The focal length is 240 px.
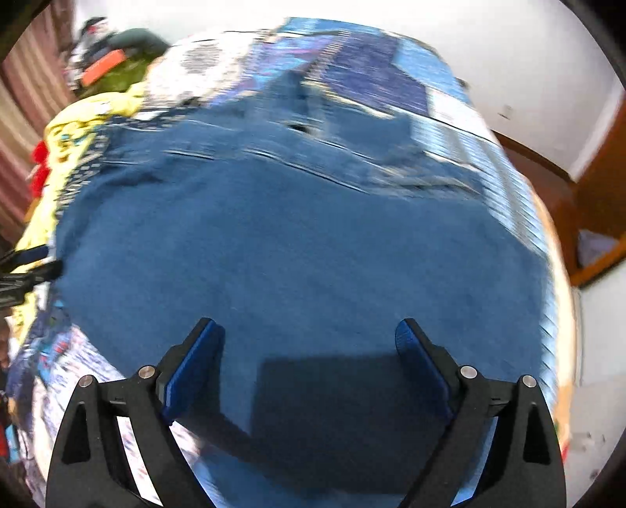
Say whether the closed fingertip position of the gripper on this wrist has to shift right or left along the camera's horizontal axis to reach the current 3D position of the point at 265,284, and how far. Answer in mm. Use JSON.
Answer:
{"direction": "left", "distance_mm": 25}

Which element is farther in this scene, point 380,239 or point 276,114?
point 276,114

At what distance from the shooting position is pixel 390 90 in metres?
0.335

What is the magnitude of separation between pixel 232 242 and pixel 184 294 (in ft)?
0.153

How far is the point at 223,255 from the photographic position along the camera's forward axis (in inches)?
5.91

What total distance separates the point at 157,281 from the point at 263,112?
0.185 meters

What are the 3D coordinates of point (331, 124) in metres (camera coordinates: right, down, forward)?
(0.027, -0.132, 0.212)

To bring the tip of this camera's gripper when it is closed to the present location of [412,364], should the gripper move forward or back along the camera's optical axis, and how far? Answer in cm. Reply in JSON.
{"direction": "back", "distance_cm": 3.6}

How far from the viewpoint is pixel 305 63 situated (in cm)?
32.2

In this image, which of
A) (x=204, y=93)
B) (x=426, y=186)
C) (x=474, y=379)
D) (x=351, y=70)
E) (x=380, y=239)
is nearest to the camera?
(x=474, y=379)

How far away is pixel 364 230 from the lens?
0.543 feet

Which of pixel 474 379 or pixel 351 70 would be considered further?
pixel 351 70

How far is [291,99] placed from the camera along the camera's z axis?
21.0 centimetres

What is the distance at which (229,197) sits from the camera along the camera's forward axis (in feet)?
0.558

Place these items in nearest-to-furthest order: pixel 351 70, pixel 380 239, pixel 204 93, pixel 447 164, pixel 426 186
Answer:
pixel 380 239 → pixel 426 186 → pixel 447 164 → pixel 351 70 → pixel 204 93

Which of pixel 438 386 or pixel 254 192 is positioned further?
pixel 254 192

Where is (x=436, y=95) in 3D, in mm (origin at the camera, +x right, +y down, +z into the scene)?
(269, -334, 355)

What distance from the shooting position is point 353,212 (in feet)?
0.565

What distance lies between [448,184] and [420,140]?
11.6 cm

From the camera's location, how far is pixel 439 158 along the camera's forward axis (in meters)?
0.237

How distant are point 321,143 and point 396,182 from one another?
7.5 cm

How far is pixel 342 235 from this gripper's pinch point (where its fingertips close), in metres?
0.066

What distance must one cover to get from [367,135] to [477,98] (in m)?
1.445

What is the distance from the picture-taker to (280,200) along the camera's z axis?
0.173 m

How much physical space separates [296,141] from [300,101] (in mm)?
62

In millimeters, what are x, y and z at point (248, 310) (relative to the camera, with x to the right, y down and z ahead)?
(-32, 30, 135)

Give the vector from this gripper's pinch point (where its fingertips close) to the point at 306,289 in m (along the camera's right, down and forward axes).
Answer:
(0.000, -0.018, 0.014)
